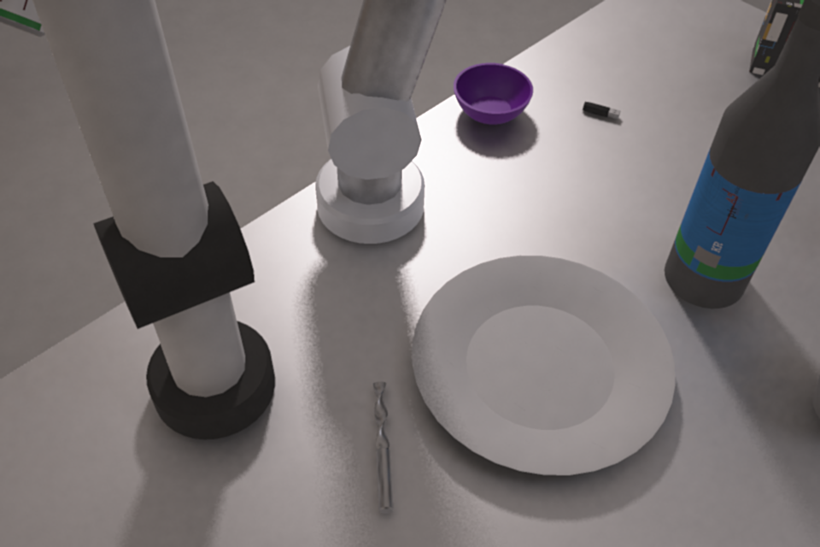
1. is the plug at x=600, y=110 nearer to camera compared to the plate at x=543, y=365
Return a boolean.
False
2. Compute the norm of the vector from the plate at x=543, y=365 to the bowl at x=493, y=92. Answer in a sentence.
The Euclidean distance from the plate at x=543, y=365 to the bowl at x=493, y=92 measures 14.5 in.
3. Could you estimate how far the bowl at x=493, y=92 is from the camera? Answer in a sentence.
In this image, the depth of the bowl at x=493, y=92 is roughly 38.2 in.
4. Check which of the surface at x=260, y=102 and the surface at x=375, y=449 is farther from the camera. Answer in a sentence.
Of the surface at x=260, y=102 and the surface at x=375, y=449, the more distant from the viewpoint is the surface at x=260, y=102.
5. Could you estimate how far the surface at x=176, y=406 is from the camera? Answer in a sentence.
Measured from the camera, the surface at x=176, y=406 is 26.4 in away.
